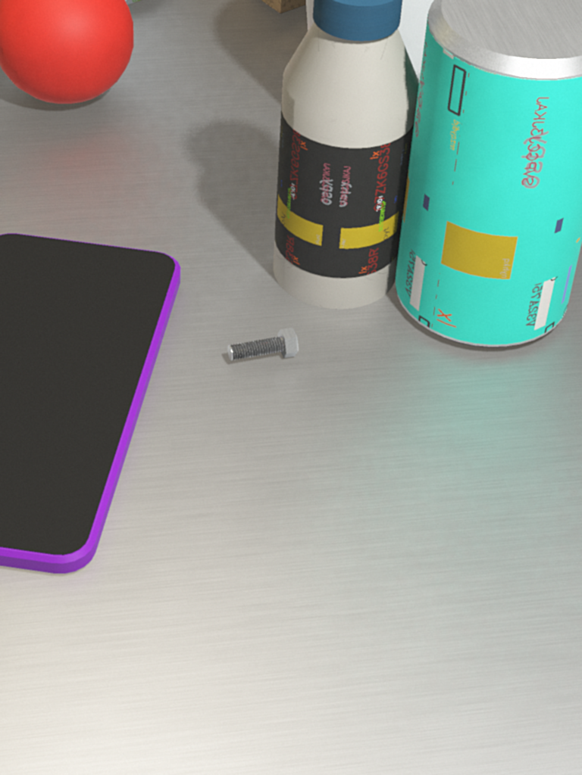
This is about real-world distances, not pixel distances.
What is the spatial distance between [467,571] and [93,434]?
0.433 feet

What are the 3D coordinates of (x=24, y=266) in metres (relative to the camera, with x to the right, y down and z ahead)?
(-0.100, -0.046, 0.584)

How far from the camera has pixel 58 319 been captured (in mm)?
562

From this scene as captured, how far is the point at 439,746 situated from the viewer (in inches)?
17.58

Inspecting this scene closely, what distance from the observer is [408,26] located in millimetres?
605

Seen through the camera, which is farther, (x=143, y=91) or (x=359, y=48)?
(x=143, y=91)

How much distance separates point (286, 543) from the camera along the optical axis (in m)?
0.500

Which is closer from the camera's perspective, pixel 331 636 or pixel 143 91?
pixel 331 636

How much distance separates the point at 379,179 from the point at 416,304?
0.169ft

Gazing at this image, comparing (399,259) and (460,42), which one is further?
(399,259)

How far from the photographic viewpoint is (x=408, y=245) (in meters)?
0.565

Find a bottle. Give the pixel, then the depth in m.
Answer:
(344, 155), 0.539 m

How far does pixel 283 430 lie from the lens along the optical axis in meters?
0.538

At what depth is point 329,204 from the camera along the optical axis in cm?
55.4

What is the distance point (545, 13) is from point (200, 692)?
24.7cm

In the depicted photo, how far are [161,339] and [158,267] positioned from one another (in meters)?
0.035

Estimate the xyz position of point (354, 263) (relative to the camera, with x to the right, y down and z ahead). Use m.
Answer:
(0.023, -0.046, 0.572)

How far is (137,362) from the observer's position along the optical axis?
1.795 ft
